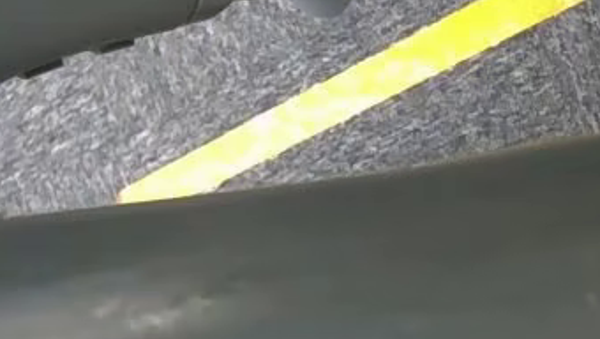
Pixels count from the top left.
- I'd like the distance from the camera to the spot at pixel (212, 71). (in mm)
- I'd say 940 mm.
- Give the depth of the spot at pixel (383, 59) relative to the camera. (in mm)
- It's 818 mm away.
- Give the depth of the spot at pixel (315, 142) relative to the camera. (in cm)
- The depth is 87.5 cm.
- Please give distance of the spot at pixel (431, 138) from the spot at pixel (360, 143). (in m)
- About 0.084 m, straight-line.
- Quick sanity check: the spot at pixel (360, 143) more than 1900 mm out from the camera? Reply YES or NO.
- NO.
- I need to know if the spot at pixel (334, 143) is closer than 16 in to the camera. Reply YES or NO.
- NO.
